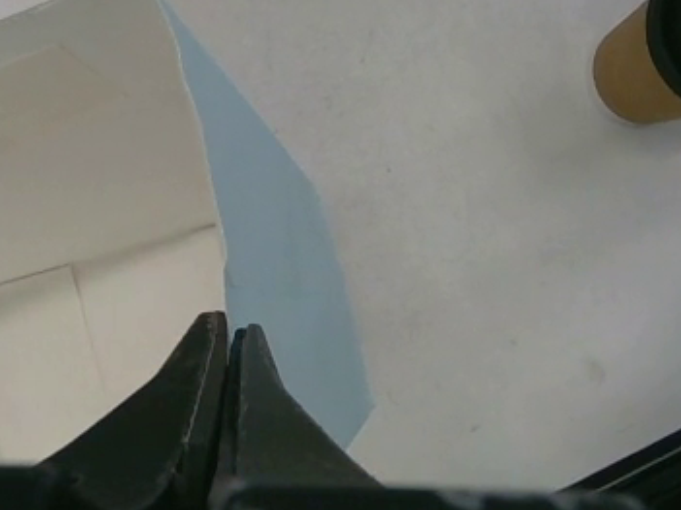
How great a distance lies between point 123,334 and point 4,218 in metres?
0.099

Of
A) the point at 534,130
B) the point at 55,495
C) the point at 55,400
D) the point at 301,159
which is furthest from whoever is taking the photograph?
the point at 534,130

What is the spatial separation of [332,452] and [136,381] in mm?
360

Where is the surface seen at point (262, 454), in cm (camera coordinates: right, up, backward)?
(-0.8, -2.1, -8.1)

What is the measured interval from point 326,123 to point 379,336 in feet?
0.434

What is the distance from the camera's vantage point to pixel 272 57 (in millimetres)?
460

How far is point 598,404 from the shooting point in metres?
0.491

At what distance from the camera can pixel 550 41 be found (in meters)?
0.504

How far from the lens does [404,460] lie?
46.0cm

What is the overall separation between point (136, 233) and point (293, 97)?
128 millimetres

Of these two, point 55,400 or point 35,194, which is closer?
point 35,194

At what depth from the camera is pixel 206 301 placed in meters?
0.434

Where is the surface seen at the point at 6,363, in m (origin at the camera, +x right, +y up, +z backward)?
(-0.186, -0.061, -0.408)

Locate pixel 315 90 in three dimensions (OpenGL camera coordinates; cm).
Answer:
(-1.6, 10.0, -46.5)

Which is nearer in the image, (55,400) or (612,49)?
(55,400)

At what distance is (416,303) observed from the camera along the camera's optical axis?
46.9 cm

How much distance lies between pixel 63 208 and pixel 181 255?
8.3 cm

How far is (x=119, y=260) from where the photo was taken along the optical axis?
422 mm

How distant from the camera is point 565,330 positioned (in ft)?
1.607

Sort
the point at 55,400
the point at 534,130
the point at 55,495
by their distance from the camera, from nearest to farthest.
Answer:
the point at 55,495, the point at 55,400, the point at 534,130

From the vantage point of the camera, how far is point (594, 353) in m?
0.493

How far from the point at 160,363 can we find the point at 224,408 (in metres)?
0.340

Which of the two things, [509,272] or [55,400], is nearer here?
[55,400]
